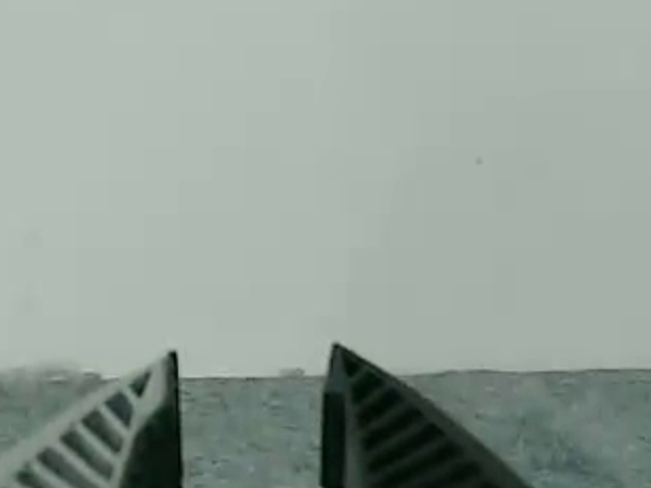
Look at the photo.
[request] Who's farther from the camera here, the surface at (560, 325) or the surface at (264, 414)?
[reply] The surface at (560, 325).
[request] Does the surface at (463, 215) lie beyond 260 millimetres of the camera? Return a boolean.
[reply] True
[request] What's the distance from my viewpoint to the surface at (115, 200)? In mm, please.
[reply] Approximately 470 millimetres.
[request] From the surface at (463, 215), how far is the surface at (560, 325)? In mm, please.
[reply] Approximately 89 millimetres.
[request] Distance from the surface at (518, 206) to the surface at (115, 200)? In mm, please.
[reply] Approximately 204 millimetres.
